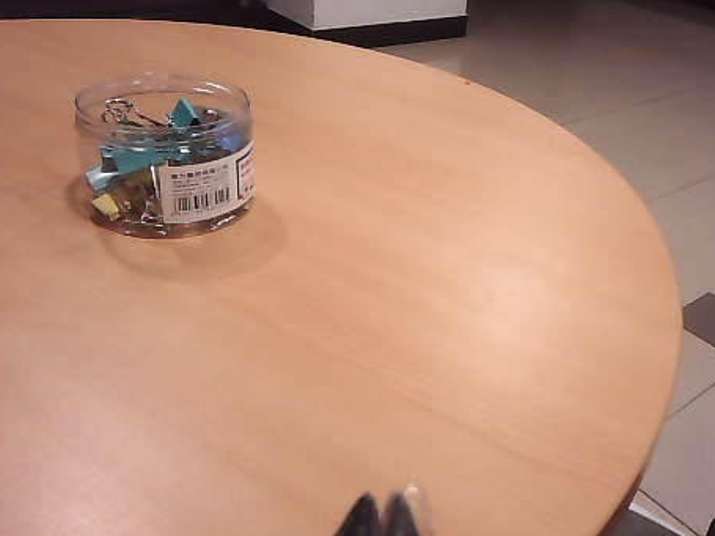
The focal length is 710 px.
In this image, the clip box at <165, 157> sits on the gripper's left.
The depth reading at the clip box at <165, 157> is 40 cm.
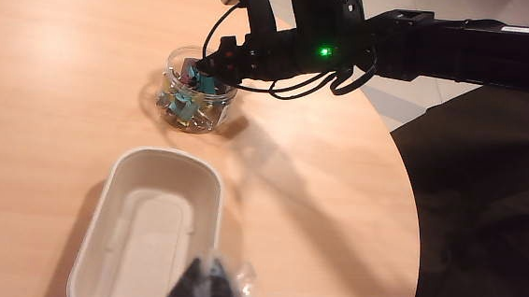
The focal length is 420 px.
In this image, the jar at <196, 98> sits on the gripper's left.
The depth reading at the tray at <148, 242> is 42 cm.
